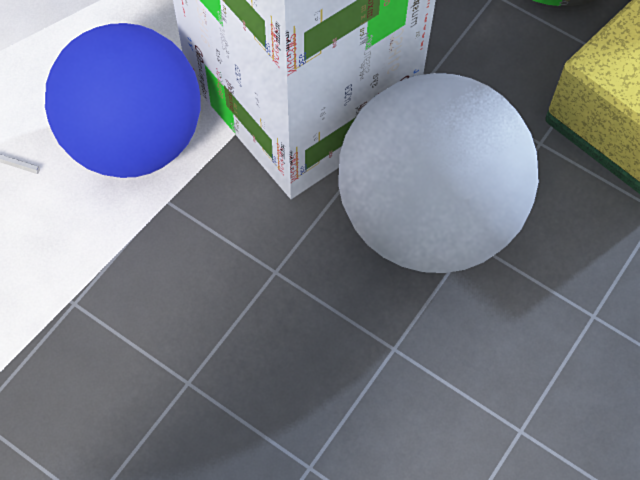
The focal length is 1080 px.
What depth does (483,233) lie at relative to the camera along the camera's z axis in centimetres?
35.7

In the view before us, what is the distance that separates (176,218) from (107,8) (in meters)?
0.105

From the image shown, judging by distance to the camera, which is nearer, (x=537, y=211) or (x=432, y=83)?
(x=432, y=83)

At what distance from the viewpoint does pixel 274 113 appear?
37.2cm

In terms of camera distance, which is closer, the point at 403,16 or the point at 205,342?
the point at 403,16

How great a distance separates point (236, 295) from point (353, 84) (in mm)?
89

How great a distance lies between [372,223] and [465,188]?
0.035 metres

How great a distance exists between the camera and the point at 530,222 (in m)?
0.413

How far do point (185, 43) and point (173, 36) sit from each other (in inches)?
1.50

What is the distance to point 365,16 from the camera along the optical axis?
0.344 meters

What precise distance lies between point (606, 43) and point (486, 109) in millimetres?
75

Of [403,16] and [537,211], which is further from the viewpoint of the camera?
[537,211]

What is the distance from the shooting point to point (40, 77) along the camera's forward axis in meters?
0.439

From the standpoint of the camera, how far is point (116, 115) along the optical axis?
1.227 ft

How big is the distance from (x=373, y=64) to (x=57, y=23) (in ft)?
0.500

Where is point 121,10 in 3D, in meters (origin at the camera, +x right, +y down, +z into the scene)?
(-0.083, -0.096, 0.454)

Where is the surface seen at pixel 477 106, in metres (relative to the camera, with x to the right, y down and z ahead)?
(0.052, -0.044, 0.355)

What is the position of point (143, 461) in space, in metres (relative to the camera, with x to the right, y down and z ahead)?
(-0.060, 0.076, 0.371)

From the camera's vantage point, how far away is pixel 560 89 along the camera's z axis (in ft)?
1.343

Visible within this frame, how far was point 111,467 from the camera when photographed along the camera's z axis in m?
0.370

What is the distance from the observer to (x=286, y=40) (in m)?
0.324
